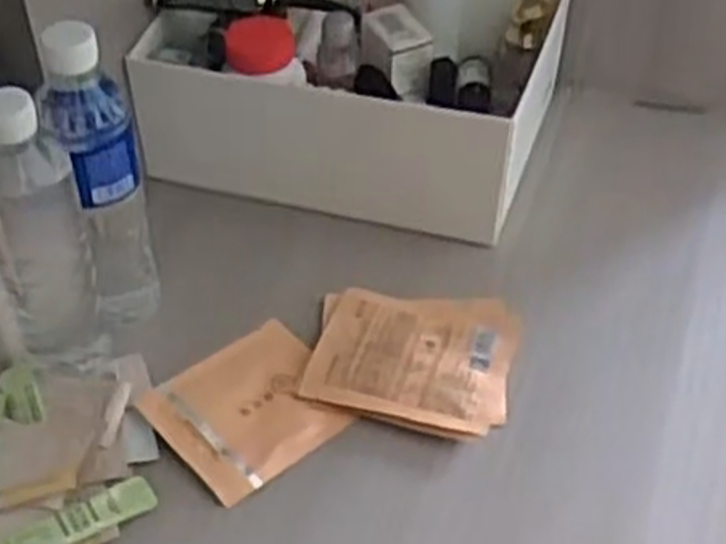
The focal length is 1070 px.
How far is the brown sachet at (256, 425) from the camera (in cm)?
71.7
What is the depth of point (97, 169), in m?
0.675
